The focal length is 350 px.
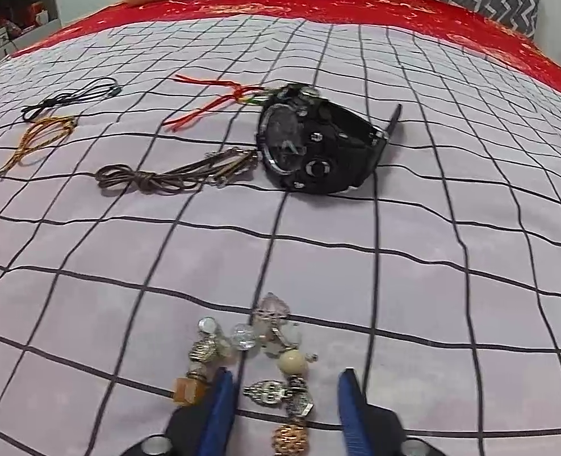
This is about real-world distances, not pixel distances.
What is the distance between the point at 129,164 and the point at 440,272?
0.606ft

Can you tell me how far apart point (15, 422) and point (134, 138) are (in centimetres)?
18.7

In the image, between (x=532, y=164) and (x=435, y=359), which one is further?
(x=532, y=164)

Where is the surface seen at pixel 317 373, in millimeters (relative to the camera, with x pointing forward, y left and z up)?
(111, -13, -49)

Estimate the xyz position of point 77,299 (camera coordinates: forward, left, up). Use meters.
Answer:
(0.129, 0.087, -0.027)

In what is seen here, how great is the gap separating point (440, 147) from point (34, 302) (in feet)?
0.861

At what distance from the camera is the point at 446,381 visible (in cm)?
10.7

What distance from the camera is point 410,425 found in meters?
0.097

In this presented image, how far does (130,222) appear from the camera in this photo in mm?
164

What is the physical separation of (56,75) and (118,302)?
0.426 m

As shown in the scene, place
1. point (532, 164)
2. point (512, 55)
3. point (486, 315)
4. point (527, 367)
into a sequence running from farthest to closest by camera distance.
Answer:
point (512, 55), point (532, 164), point (486, 315), point (527, 367)

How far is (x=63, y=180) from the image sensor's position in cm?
19.6

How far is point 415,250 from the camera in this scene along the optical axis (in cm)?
15.4

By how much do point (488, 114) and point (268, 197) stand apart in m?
0.268

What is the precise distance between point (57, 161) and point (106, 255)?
0.397 feet

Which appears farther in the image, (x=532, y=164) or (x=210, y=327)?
(x=532, y=164)

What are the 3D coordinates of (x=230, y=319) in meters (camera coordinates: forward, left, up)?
(0.126, 0.019, -0.034)

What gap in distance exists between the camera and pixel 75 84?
33.2cm

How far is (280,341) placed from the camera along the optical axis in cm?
11.9

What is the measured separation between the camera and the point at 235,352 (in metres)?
0.117

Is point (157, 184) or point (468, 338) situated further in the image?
point (157, 184)

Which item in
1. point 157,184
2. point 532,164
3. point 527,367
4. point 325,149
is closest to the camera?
point 527,367

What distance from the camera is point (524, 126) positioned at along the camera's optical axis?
296 mm
